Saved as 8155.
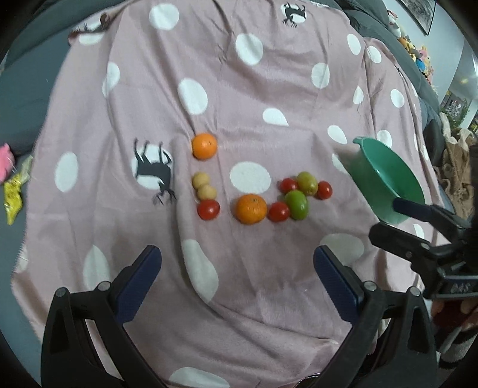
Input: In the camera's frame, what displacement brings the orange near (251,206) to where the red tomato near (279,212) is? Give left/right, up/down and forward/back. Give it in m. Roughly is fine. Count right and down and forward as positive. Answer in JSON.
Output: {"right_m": 0.04, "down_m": 0.01, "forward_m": 0.01}
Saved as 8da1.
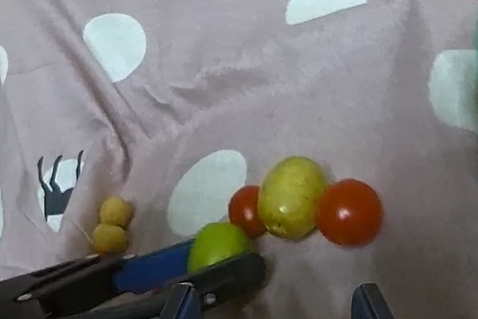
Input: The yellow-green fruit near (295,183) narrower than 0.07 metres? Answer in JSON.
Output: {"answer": true}
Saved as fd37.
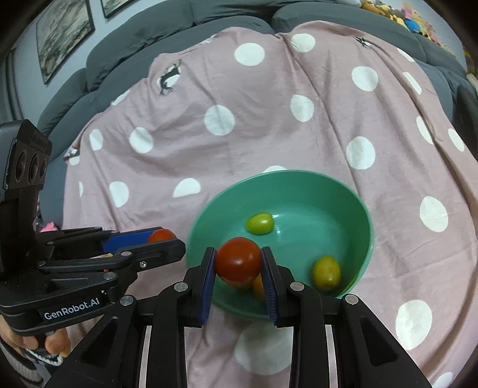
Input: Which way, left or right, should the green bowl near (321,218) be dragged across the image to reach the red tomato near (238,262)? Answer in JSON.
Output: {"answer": "left"}
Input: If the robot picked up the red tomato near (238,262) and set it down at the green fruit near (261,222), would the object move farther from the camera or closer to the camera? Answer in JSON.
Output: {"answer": "farther"}
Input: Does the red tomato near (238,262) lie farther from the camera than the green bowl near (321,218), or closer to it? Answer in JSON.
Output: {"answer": "closer"}
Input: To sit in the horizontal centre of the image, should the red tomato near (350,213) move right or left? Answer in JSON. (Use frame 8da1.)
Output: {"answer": "left"}
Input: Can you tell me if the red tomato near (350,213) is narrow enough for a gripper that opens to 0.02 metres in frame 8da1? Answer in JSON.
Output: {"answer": false}
